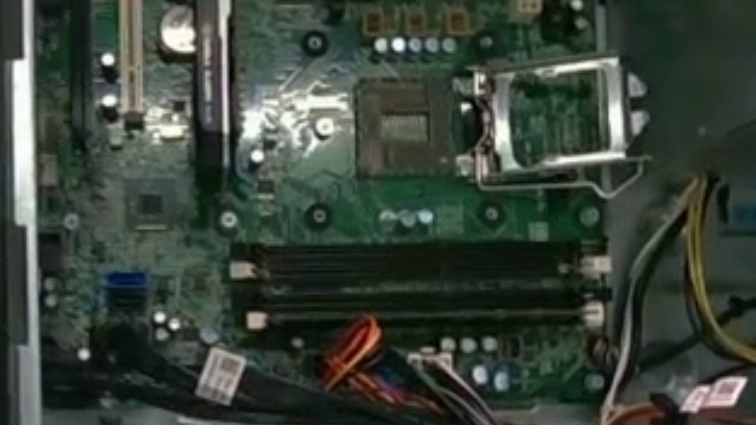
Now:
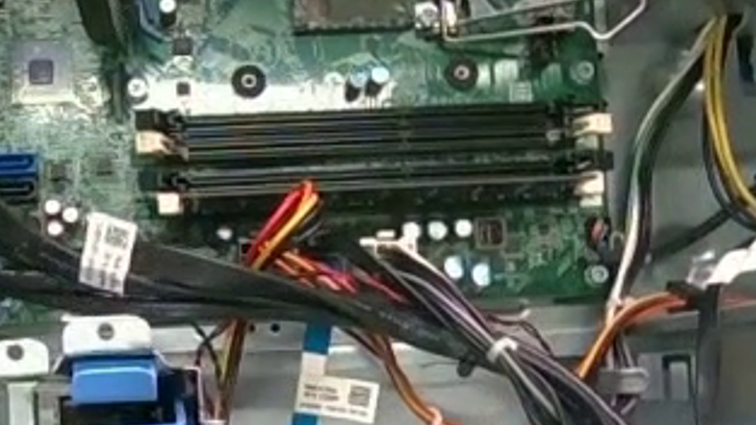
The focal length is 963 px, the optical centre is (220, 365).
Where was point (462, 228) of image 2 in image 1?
[488, 343]
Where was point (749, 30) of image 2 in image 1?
[727, 184]
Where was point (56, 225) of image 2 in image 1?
[162, 332]
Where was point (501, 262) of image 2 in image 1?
[517, 369]
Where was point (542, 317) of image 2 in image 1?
[549, 413]
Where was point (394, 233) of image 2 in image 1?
[434, 347]
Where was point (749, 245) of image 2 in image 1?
[712, 383]
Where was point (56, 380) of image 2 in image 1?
out of view
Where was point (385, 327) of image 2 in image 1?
out of view
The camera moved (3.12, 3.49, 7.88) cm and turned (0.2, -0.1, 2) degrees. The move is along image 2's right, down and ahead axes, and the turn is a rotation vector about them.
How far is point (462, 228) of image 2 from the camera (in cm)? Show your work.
Same point in image 1: (488, 343)
Lens distortion: small
Corrected for the turn = (488, 343) rotated by (-0.2, 0.1, -2) degrees = (489, 337)
Shift in y = 337 - 228 = 109 px
Pixels from centre = 337 - 365 = -28 px
Depth = (focal length * move down - pixels from centre * move ahead) / shift = (963 * 3.49 - (-28) * 7.88) / 109 = (3360.87 - (-220.64)) / 109 = 3581.51 / 109 = 32.9 cm
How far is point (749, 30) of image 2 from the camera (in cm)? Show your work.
Same point in image 1: (727, 184)
Lens distortion: small
Corrected for the turn = (727, 184) rotated by (-0.2, 0.1, -2) degrees = (722, 170)
Shift in y = 170 - 30 = 140 px
Pixels from centre = 170 - 365 = -195 px
Depth = (focal length * move down - pixels from centre * move ahead) / shift = (963 * 3.49 - (-195) * 7.88) / 140 = (3360.87 - (-1536.6)) / 140 = 4897.47 / 140 = 35.0 cm
